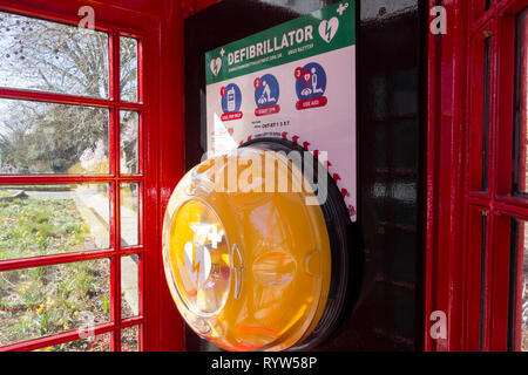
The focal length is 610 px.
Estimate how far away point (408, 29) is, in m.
1.058
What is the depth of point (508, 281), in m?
0.881
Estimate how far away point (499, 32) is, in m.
0.855
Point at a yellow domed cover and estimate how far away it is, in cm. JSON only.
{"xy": [248, 253], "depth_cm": 109.9}
